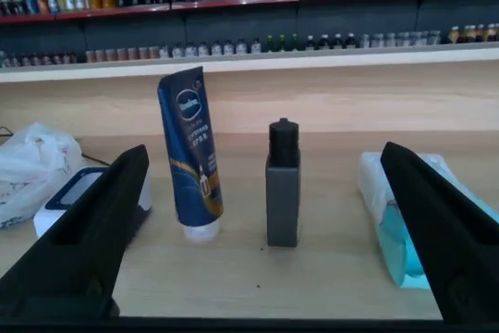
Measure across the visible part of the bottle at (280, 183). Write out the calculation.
True size ≈ 3.7 cm
Edge pixels: (266, 183), (299, 183)
Apparent size = 299 - 266 = 33 px
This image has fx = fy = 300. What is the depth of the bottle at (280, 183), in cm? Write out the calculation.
Distance = focal length × true size / apparent size = 300 × 3.7 / 33 = 33.6 cm
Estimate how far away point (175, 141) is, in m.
0.301
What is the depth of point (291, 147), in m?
0.325
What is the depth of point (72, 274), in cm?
6.8
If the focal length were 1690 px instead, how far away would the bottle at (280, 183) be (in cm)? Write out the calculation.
Distance = focal length × true size / apparent size = 1690 × 3.7 / 33 = 189.5 cm
